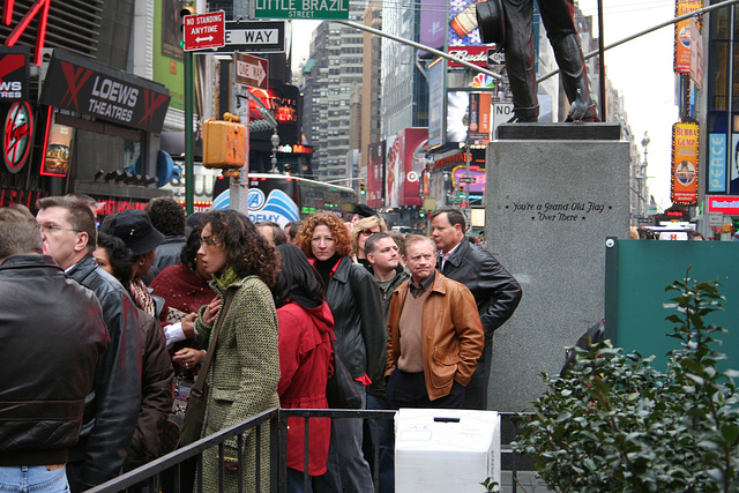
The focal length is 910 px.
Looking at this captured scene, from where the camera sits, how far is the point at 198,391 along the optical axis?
4.86 meters

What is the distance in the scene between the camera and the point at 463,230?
23.9 ft

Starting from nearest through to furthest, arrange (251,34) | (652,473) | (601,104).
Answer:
1. (652,473)
2. (601,104)
3. (251,34)

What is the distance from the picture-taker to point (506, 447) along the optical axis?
19.3ft

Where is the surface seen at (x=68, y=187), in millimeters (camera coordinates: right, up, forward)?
(-8227, 1611, 24766)

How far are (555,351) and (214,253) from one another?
3.37 metres

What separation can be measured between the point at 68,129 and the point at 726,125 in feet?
130

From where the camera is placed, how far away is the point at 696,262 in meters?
4.96

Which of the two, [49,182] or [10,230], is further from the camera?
[49,182]

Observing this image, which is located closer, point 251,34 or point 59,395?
point 59,395

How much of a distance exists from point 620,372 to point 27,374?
2.27 metres

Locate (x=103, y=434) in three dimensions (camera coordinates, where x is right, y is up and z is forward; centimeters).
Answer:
(-117, -83, 398)

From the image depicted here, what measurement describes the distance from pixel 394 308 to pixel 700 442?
4.59 meters

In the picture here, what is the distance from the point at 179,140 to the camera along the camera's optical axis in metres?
32.0

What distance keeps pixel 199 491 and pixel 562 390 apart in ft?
4.31

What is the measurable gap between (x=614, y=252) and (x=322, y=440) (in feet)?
6.58

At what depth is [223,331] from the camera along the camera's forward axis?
4809 millimetres

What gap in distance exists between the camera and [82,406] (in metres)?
3.79

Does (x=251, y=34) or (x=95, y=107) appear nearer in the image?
(x=251, y=34)

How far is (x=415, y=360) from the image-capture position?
6.23 metres

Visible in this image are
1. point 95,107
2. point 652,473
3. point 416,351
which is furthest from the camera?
point 95,107

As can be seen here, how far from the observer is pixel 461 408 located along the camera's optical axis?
6.17m

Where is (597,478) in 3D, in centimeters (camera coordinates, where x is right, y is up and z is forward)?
(64, -65, 254)
